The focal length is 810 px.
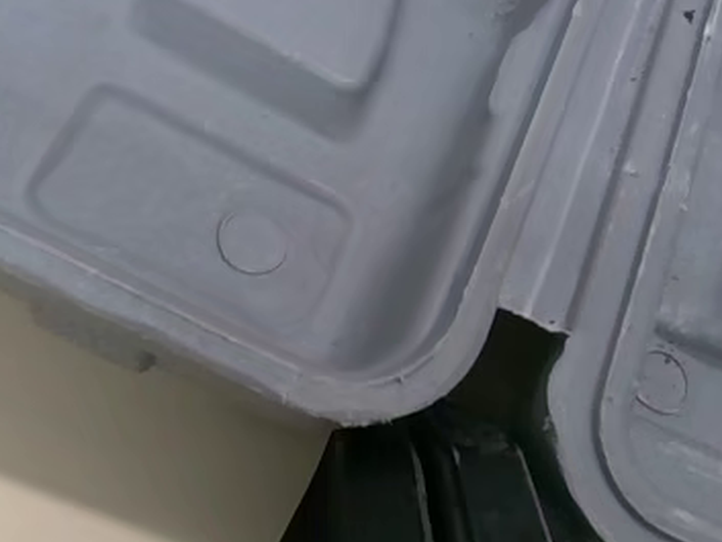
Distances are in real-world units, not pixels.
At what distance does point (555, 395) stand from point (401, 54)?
50mm

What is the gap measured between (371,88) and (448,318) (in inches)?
1.48

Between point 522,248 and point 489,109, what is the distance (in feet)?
0.06

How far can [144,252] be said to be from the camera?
85 millimetres

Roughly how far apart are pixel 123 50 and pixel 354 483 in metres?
0.06

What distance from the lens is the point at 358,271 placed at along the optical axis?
8.9 centimetres

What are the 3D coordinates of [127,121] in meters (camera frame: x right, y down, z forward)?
(-0.026, -0.016, 0.090)

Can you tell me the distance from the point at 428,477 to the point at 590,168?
3.7cm

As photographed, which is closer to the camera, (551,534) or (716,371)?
(551,534)

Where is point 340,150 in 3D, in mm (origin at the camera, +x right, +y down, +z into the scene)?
(-3, -14, 97)

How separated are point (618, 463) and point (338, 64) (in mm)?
57

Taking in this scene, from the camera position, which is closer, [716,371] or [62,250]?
[62,250]

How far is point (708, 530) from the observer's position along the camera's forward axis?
0.07 metres

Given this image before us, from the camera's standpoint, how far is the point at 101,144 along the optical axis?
0.09 metres

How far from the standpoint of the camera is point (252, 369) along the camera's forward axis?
6.8cm

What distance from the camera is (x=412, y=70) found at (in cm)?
10.3

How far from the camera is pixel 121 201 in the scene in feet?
0.28

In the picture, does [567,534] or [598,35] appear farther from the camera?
[598,35]

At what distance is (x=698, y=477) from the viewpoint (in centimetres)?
8.8

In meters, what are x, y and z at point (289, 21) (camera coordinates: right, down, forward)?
(-0.009, -0.030, 0.100)

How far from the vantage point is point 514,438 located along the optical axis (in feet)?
0.26
